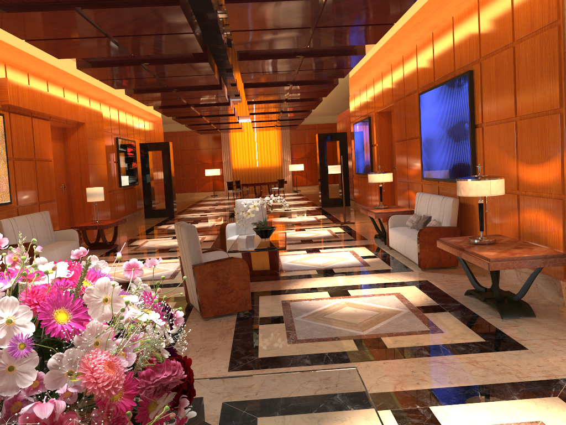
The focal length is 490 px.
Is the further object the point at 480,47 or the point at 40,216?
the point at 40,216

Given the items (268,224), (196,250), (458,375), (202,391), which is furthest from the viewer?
(268,224)

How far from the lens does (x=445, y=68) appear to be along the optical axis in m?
7.18

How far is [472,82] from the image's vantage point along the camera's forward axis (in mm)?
6268

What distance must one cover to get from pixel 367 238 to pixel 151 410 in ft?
28.7

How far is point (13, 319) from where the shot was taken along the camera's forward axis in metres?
0.80

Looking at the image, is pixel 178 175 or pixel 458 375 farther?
pixel 178 175

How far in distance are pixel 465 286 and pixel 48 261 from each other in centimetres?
600

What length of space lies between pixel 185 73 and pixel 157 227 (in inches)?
229

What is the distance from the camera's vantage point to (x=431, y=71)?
7.73m

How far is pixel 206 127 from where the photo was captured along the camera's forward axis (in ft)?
68.0

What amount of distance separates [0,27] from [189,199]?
794 inches

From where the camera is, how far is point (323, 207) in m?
16.5

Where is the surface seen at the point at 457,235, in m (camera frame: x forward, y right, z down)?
(6.48, 2.31, 0.56)

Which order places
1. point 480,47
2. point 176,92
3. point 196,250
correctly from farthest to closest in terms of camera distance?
1. point 176,92
2. point 480,47
3. point 196,250

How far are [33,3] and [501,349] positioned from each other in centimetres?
559

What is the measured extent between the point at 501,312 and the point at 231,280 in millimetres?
2575

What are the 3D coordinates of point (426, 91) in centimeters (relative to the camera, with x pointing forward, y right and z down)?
(784, 230, -163)

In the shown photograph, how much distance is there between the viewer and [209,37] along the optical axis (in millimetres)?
9887

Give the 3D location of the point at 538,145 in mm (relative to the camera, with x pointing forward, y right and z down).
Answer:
(4896, 2556, -470)

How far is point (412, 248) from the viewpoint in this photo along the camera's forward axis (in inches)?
267

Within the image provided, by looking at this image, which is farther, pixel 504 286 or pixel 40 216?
pixel 40 216

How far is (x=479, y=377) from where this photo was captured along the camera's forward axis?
3.33 meters
